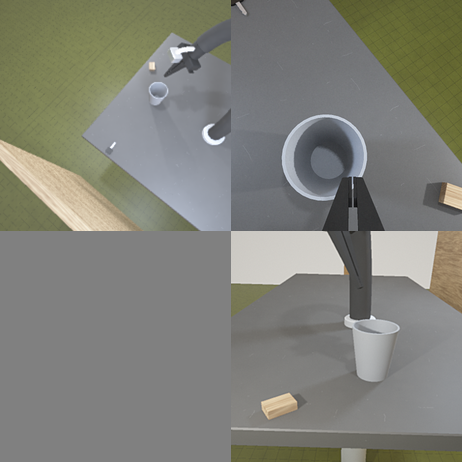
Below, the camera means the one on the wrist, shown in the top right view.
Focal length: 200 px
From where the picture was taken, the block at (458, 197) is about 26.0 cm away.
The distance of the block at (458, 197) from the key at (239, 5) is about 45.4 cm.
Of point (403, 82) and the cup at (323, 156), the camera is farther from point (403, 82).
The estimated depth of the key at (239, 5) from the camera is 34.0 cm.
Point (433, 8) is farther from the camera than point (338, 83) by 83.4 cm.
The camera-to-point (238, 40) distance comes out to 32.5 cm.
